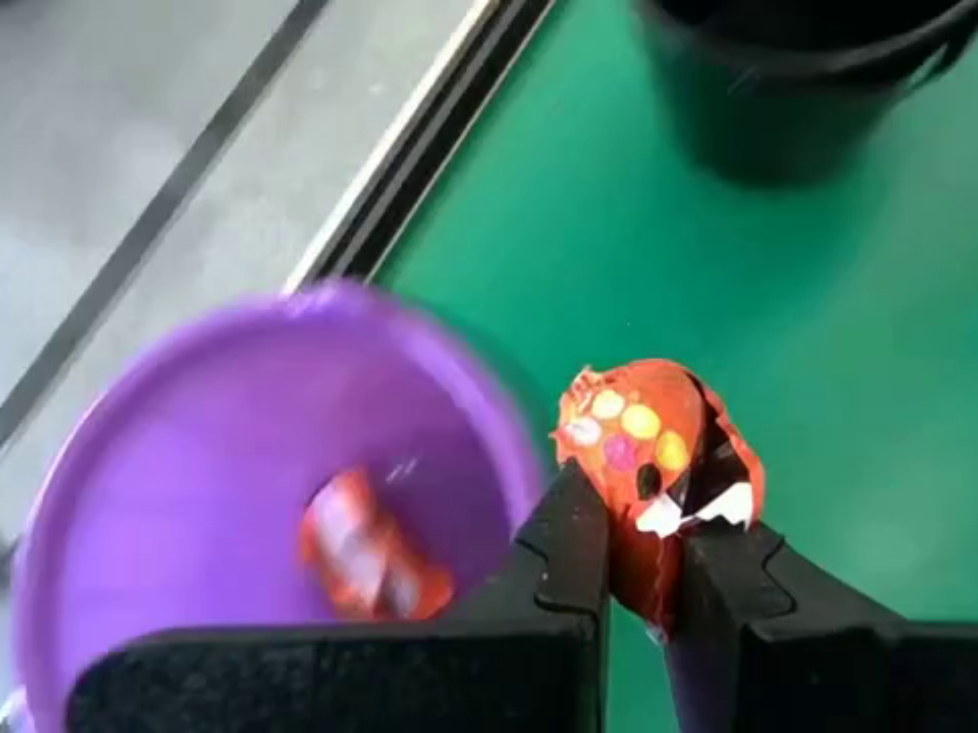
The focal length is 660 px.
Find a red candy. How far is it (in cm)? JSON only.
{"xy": [365, 550], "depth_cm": 28.7}
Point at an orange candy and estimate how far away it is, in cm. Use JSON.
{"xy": [638, 440], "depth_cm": 8.9}
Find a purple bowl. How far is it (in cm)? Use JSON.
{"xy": [261, 489], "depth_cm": 27.3}
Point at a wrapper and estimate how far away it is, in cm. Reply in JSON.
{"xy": [640, 524], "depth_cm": 8.4}
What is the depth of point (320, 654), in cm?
3.5
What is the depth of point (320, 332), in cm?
21.1
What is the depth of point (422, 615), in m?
0.285
